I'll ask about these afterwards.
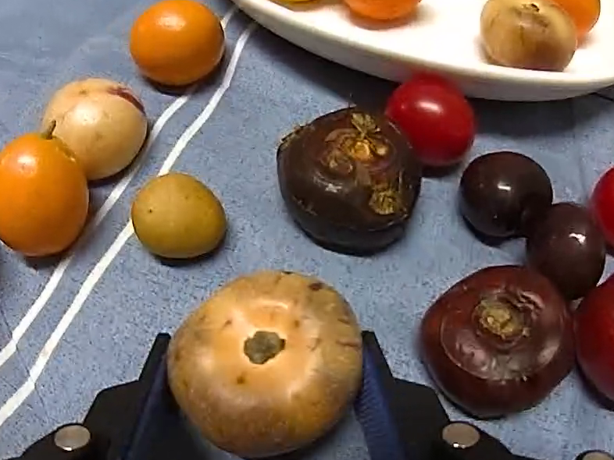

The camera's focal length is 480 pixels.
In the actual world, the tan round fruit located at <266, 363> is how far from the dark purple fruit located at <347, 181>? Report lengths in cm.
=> I'd say 6.0 cm.
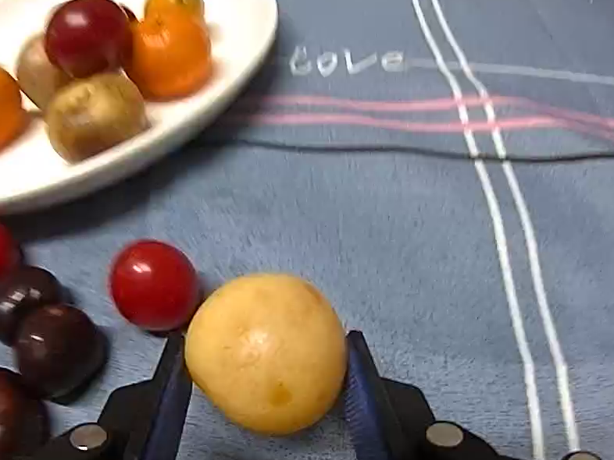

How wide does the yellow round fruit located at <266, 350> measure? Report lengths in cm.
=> Around 3.8 cm across.
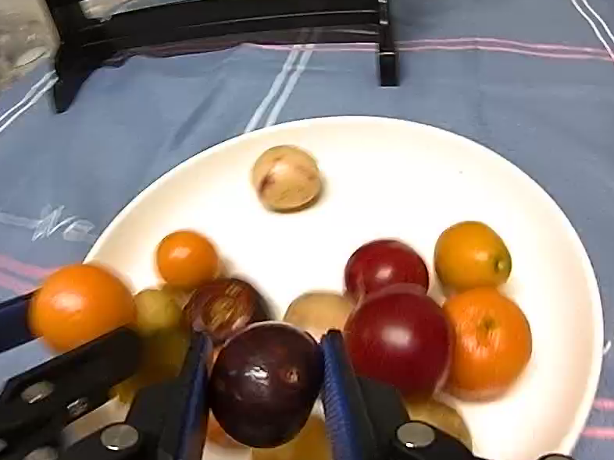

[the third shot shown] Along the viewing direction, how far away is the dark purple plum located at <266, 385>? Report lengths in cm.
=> It's about 10.2 cm away.
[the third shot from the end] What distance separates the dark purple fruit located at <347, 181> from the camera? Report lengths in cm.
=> It's 13.4 cm away.
